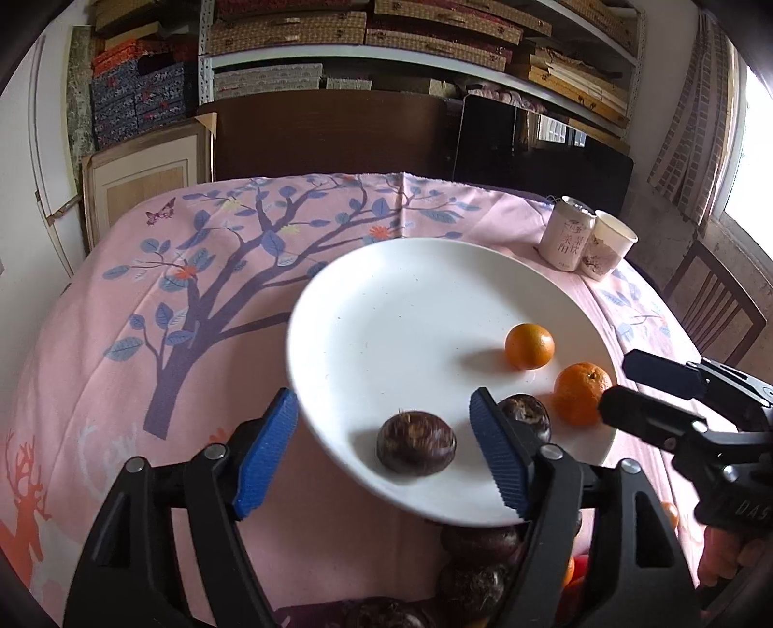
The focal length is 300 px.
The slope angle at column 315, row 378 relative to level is 52°.
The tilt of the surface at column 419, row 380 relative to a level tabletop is 2°.
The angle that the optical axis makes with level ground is 45°.
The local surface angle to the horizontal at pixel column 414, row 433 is 12°.
